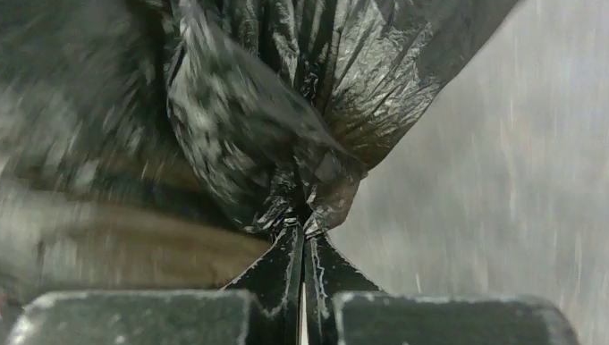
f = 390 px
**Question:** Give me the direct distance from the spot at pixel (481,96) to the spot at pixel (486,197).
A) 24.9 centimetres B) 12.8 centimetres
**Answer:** B

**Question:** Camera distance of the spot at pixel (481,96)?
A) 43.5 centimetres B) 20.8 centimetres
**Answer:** A

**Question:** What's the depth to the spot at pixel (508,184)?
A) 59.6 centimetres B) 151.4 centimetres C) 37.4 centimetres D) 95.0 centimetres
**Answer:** C

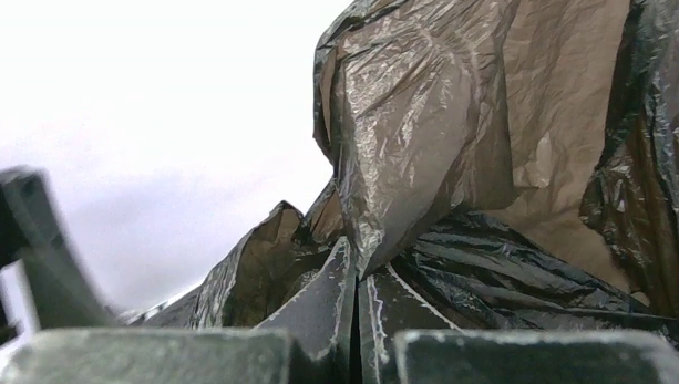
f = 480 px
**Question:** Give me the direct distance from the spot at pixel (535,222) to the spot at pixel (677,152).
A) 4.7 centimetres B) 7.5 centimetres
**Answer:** A

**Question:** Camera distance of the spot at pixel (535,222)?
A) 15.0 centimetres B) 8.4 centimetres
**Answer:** A

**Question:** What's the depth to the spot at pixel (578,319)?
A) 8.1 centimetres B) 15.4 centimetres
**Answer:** B

